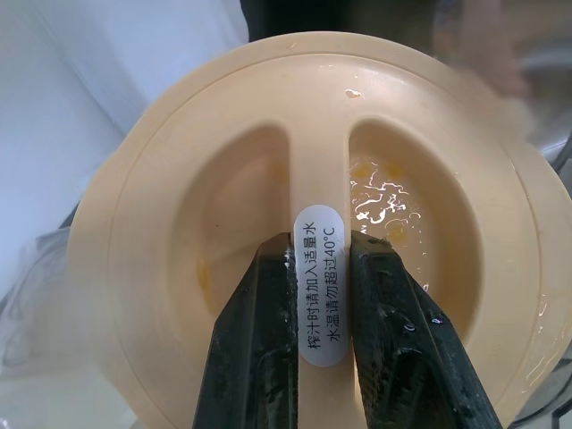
(1) Quick one: depth of the spot at pixel (407, 169)?
(A) 4 centimetres
(B) 7 centimetres
(C) 11 centimetres
Solution: C
(2) Quick one: depth of the flat cream round lid @ (322, 135)?
(A) 19 centimetres
(B) 10 centimetres
(C) 37 centimetres
Solution: B
(3) Quick one: depth of the spot at pixel (204, 216)?
(A) 3 centimetres
(B) 11 centimetres
(C) 6 centimetres
Solution: B
